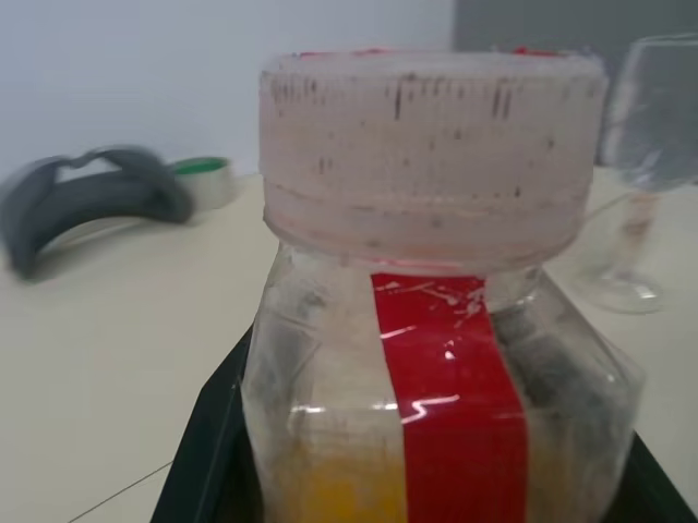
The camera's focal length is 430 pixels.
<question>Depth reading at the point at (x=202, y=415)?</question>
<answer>around 64 mm</answer>
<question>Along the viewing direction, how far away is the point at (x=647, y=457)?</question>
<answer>around 63 mm</answer>
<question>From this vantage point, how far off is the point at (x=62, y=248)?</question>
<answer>around 390 mm</answer>
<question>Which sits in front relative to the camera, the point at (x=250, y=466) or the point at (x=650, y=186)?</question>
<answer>the point at (x=250, y=466)</answer>
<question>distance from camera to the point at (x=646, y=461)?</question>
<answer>around 63 mm</answer>
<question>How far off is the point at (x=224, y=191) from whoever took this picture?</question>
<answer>around 497 mm</answer>
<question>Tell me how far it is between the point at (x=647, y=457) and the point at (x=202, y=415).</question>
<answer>around 67 mm</answer>
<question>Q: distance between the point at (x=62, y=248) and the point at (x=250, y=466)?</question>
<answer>around 415 mm</answer>
